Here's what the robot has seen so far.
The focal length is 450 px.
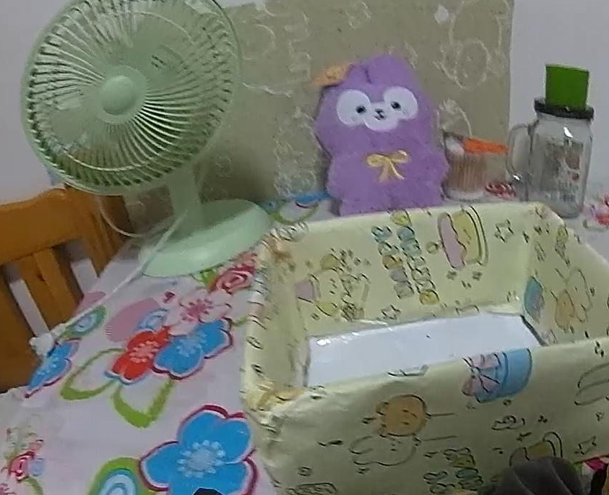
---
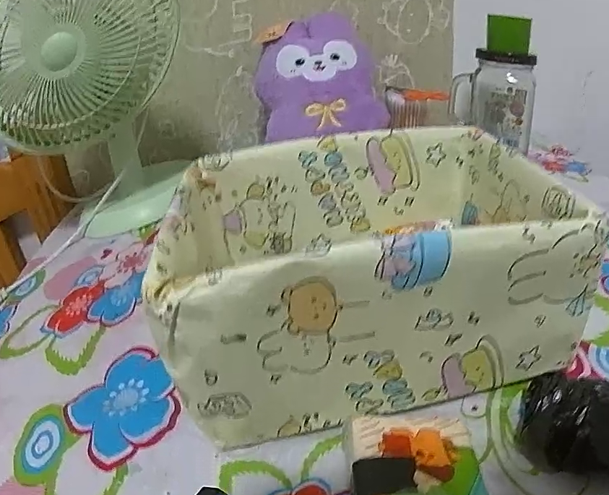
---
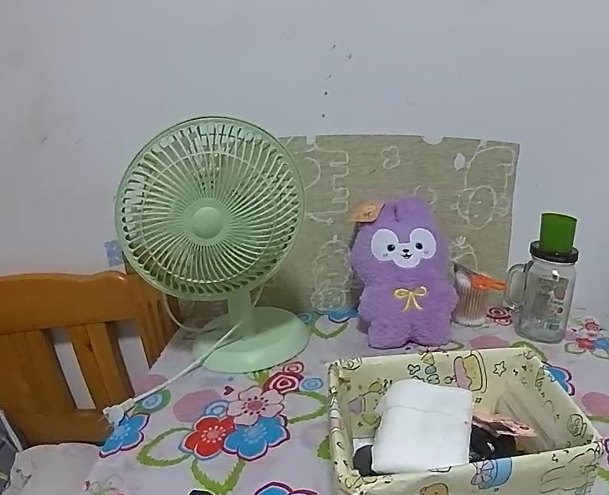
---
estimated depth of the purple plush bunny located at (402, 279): 586mm
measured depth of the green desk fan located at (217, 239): 478mm
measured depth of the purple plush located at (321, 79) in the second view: 474mm
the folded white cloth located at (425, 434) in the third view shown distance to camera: 290mm
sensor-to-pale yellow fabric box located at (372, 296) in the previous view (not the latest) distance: 160mm
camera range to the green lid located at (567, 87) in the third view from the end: 415mm
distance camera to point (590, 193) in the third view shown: 638mm
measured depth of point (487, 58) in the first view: 530mm
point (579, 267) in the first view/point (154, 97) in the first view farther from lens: Point (154, 97) in the first view
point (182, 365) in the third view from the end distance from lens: 342mm
